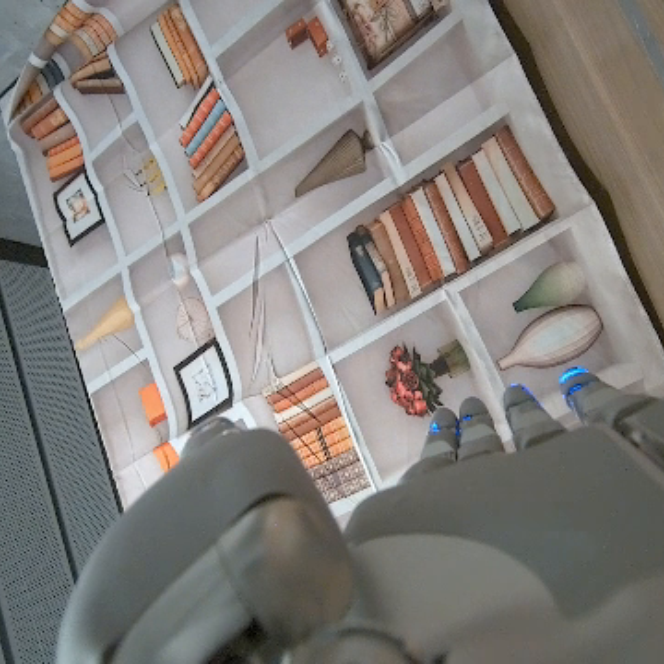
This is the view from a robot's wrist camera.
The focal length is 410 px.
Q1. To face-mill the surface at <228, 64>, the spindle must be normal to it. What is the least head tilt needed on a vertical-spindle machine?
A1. 89°

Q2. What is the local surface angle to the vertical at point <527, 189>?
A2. 1°

